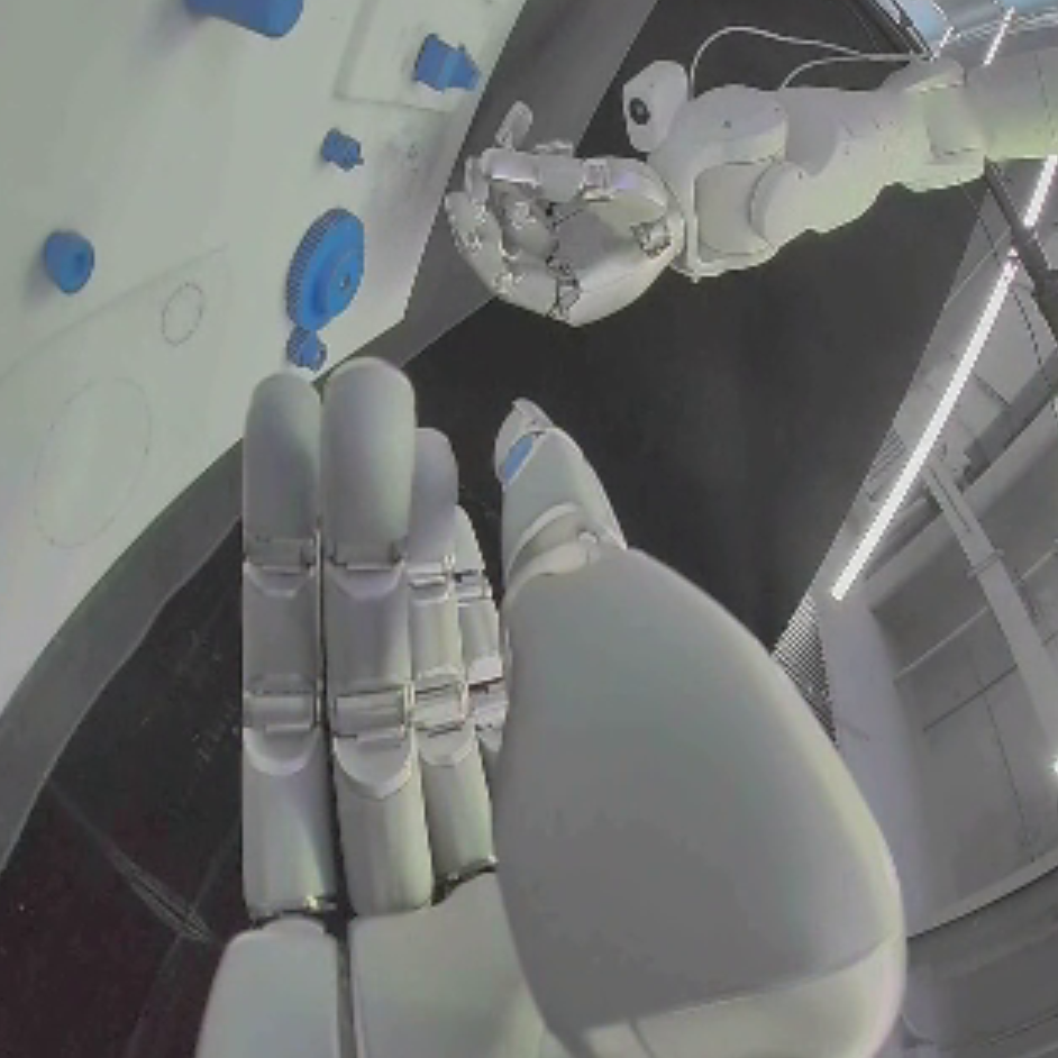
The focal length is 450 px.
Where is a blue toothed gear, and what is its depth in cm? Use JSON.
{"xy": [328, 271], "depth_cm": 20.5}
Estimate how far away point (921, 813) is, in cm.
190.3
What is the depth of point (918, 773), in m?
2.06
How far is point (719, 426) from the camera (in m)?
1.16
